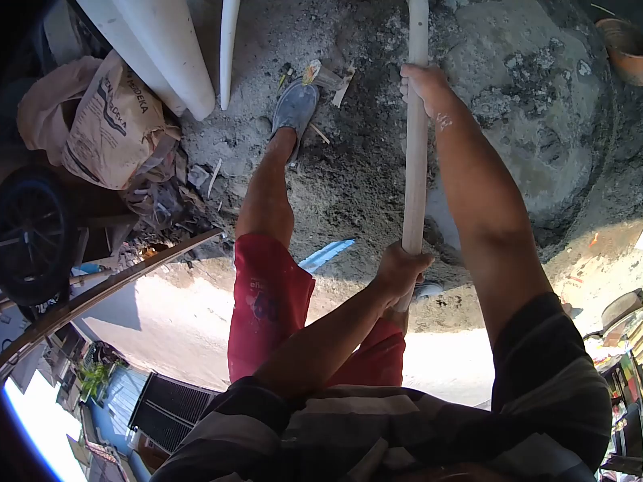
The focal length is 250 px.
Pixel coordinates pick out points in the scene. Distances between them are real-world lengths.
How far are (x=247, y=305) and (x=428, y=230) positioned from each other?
623mm

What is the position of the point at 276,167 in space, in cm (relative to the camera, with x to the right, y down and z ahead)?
(-10.7, -16.6, 54.8)

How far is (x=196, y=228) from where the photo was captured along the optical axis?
1178 millimetres

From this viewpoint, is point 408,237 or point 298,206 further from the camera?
point 298,206

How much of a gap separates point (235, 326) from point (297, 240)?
28.08 inches

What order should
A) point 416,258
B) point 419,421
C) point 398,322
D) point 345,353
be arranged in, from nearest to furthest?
point 419,421 → point 345,353 → point 416,258 → point 398,322

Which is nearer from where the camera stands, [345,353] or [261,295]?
[345,353]

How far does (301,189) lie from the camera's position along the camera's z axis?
834mm

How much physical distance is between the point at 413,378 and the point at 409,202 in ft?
6.867

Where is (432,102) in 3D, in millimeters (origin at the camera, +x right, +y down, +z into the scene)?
(174, -229, 331)

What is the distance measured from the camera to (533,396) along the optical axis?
115 mm

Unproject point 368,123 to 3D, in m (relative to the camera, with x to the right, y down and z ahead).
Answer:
(0.139, -0.367, 0.703)

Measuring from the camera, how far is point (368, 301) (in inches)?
14.53

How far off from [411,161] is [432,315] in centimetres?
120.1

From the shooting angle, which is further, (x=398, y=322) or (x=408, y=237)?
(x=398, y=322)

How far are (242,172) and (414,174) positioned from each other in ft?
1.875

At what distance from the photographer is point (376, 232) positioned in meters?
0.934

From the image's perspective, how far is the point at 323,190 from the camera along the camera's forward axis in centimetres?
85.4

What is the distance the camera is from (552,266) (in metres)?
0.899

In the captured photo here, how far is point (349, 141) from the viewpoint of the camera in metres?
0.728

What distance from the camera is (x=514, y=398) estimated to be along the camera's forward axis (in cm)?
13.4

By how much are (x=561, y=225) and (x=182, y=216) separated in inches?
65.24

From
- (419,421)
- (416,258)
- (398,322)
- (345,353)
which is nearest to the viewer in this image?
(419,421)
